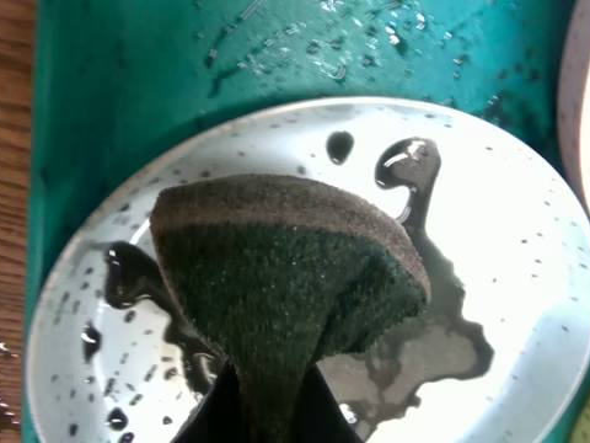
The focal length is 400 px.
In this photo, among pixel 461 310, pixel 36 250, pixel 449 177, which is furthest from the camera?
pixel 461 310

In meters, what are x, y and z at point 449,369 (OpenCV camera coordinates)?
(0.061, 0.059, 0.163)

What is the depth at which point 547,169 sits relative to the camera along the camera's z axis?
0.397ft

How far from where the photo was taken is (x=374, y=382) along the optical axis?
15.8 centimetres

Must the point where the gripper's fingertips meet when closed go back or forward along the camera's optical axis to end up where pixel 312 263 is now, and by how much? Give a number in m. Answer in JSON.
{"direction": "back", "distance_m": 0.021}

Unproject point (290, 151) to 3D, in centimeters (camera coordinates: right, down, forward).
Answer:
(-0.1, -2.0, 11.6)

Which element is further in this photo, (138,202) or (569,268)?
(569,268)

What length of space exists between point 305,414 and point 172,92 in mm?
86

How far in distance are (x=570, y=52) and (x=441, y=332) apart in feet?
0.33

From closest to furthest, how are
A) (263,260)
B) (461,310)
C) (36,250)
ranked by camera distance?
(263,260), (36,250), (461,310)

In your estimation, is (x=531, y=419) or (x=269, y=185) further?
(x=531, y=419)

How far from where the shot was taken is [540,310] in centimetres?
15.2

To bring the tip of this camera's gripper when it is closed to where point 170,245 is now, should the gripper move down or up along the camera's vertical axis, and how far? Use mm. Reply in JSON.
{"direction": "up", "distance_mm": 29}

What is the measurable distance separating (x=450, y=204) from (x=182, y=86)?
0.09m

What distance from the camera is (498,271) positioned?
147 mm

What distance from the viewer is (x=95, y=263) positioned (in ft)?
0.38

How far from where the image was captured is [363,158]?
0.12 metres

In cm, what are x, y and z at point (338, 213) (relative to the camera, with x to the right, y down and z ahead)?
(0.8, -0.2, 8.0)

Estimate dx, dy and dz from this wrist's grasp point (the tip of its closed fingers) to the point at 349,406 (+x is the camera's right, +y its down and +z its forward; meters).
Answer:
(0.029, 0.040, 0.065)

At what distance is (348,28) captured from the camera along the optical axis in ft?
0.36

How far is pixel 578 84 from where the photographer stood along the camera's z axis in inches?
4.44

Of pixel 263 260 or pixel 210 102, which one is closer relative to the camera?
pixel 263 260

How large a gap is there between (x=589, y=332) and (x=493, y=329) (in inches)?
1.16

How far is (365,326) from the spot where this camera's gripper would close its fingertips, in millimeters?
29

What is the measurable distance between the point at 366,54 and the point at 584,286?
104mm

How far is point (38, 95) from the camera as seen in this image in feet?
0.32

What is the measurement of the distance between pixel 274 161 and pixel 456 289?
0.08 meters
